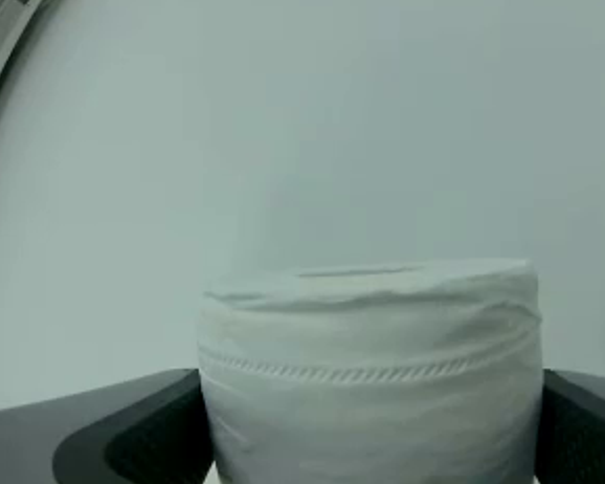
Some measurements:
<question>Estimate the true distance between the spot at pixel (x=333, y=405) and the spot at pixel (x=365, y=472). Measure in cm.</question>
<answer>I'd say 1.6 cm.</answer>
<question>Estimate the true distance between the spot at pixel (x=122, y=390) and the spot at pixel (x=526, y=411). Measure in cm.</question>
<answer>I'd say 9.1 cm.</answer>
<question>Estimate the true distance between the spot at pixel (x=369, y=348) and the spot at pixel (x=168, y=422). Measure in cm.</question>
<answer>I'd say 4.6 cm.</answer>
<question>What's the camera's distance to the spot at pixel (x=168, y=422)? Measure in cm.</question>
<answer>Depth: 6.4 cm.</answer>
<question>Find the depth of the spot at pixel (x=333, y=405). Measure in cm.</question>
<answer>Its depth is about 5.8 cm.</answer>
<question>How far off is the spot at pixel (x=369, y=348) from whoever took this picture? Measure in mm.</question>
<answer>Maybe 57 mm.</answer>
